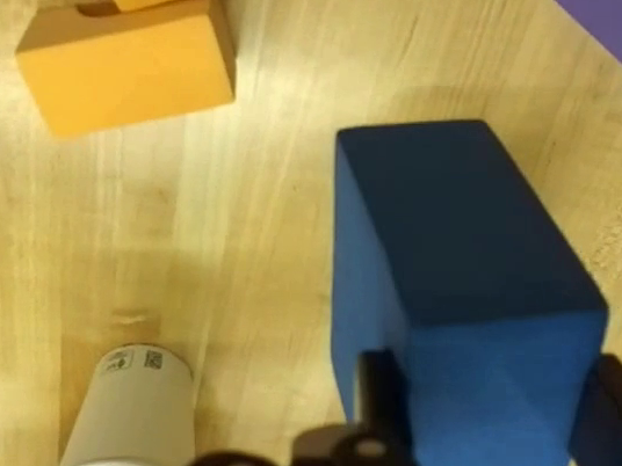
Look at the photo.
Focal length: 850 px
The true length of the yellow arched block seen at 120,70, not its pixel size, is 3 inches.
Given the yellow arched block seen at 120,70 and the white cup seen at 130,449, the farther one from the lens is the white cup.
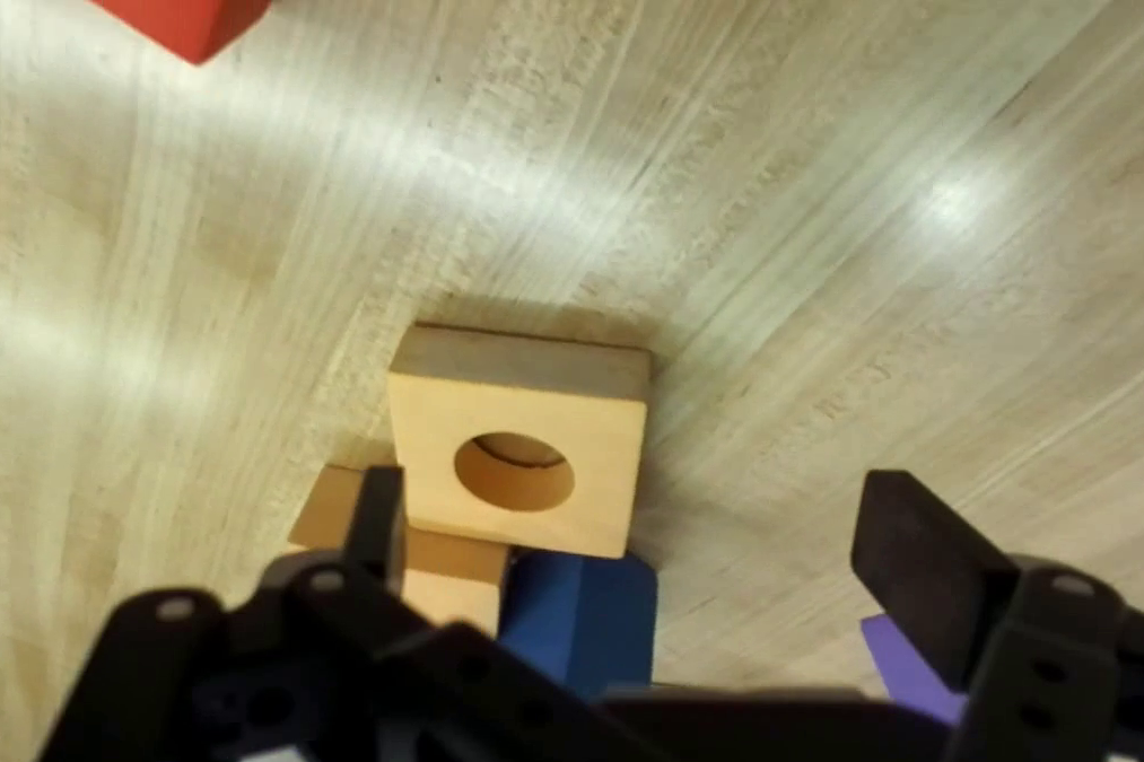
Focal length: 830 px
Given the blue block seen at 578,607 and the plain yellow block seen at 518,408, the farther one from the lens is the blue block.
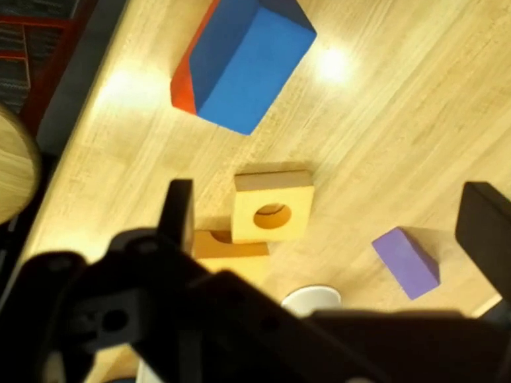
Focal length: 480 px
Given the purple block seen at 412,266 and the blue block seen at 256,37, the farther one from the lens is the purple block.
